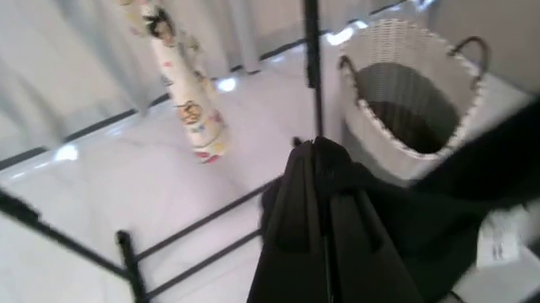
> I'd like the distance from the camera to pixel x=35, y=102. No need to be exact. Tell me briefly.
132 cm.
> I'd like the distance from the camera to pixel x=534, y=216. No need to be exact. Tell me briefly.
96 cm.
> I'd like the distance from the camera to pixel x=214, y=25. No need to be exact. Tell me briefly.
137 cm.
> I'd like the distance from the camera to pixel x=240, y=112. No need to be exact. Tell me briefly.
144 cm.
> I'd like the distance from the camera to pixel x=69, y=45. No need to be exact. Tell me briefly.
124 cm.
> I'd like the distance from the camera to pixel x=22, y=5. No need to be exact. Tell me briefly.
110 cm.
